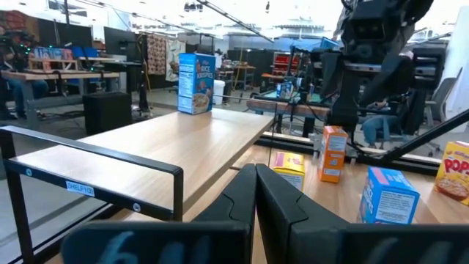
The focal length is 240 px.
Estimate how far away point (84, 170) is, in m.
0.22
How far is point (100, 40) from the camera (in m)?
3.69
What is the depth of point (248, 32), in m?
4.43
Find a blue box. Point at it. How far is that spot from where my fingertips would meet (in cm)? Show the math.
Where the fingertips would meet: at (258, 176), depth ≈ 11.0 cm
Blue box: at (196, 83), depth ≈ 47.7 cm
Forward = object depth - fingertip depth = 47.7 - 11.0 = 36.7 cm
Right of the fingertips ≈ -8.9 cm
Down from the fingertips ≈ -12.2 cm
Distance = √(forward² + right² + down²) = √(36.7² + (-8.9)² + (-12.2)²) = 39.7 cm
